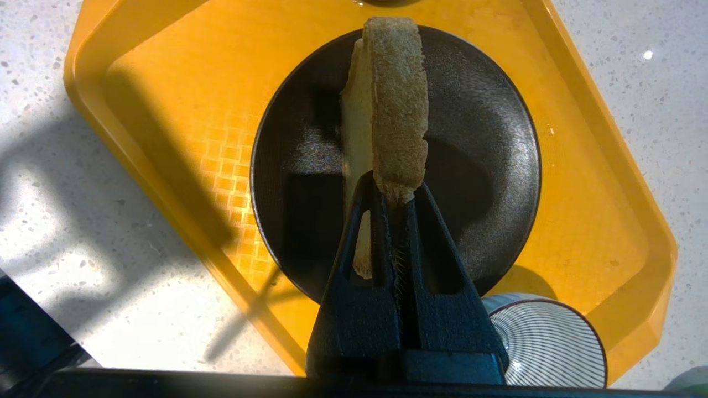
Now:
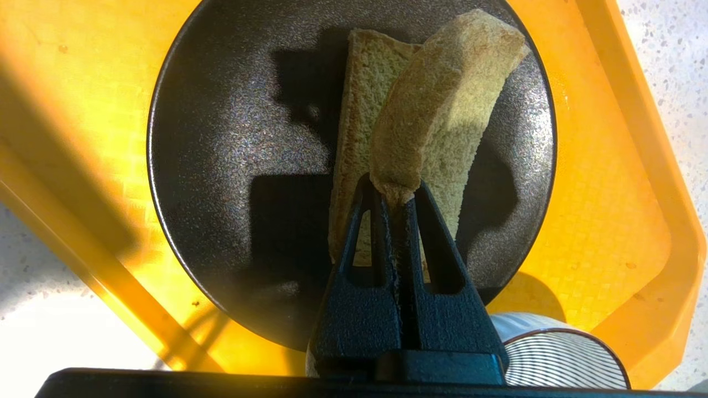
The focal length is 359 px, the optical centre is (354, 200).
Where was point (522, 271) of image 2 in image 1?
[520, 264]
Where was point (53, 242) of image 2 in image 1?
[184, 236]
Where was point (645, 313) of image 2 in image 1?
[628, 303]
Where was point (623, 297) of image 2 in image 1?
[608, 289]
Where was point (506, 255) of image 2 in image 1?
[505, 250]
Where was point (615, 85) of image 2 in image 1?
[589, 119]
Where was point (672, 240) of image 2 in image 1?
[647, 242]
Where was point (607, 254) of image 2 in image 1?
[591, 252]
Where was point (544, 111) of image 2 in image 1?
[530, 141]
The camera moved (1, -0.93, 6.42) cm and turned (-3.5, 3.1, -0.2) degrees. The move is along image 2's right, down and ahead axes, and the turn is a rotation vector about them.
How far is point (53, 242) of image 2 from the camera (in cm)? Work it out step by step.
In image 1: (184, 236)
Lens distortion: small
With the camera's turn undone = (184, 236) rotated by (3.5, -3.1, 0.2) degrees = (160, 214)
Parallax in x = 160 - 53 = 107 px
Pixels from centre = 160 - 354 = -194 px
Depth = (focal length * move right - pixels from centre * move ahead) / parallax = (359 * 1 - (-194) * 6.42) / 107 = (359 - (-1245.48)) / 107 = 1604.48 / 107 = 15.0 cm
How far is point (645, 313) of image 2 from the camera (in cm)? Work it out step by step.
In image 1: (628, 303)
Lens distortion: small
With the camera's turn undone = (628, 303) rotated by (3.5, -3.1, 0.2) degrees = (594, 277)
Parallax in x = 594 - 645 = -51 px
Pixels from centre = 594 - 354 = 240 px
Depth = (focal length * move right - pixels from centre * move ahead) / parallax = (359 * 1 - 240 * 6.42) / (-51) = (359 - 1540.8) / (-51) = -1181.8 / (-51) = 23.2 cm
